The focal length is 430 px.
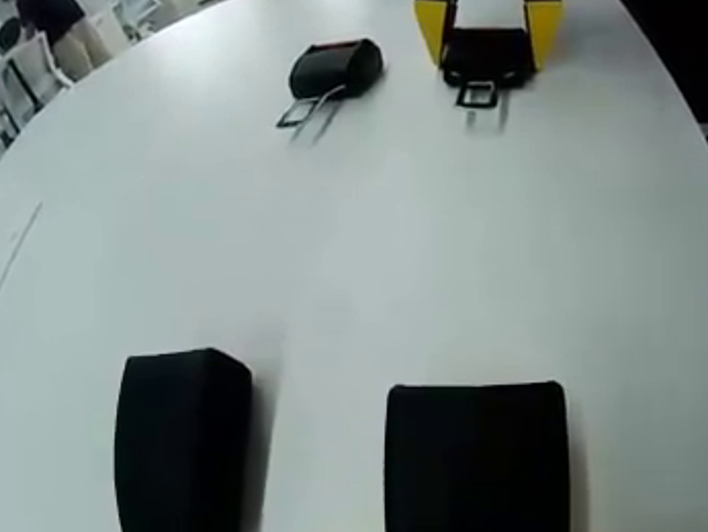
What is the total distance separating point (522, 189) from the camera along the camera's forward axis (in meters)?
0.18

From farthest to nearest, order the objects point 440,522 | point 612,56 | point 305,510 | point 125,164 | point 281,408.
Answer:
point 125,164, point 612,56, point 281,408, point 305,510, point 440,522

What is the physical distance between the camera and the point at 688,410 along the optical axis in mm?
107

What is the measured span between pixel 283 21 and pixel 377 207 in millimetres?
323

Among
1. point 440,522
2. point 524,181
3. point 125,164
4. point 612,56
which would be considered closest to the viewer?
point 440,522

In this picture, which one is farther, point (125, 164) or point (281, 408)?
point (125, 164)

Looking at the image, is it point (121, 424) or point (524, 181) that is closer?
point (121, 424)

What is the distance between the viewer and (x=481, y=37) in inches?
9.20

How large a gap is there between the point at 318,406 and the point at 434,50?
0.22 m

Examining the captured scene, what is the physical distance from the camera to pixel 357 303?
169mm

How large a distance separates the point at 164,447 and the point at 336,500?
6.2cm

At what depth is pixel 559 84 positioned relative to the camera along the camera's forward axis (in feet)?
0.72

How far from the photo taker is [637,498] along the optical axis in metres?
0.10

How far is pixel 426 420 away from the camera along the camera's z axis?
104 millimetres

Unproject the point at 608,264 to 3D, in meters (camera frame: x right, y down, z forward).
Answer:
(0.098, -0.003, 0.147)

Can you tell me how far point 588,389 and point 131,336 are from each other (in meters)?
0.21

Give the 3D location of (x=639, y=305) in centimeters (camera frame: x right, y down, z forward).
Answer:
(10.4, 1.2, 13.4)

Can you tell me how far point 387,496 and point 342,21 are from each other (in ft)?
1.25

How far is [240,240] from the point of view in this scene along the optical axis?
212mm

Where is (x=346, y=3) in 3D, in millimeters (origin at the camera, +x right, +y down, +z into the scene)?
(-26, -269, 387)

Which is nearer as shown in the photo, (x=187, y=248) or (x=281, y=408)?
(x=281, y=408)

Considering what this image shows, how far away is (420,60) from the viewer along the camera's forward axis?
0.27m
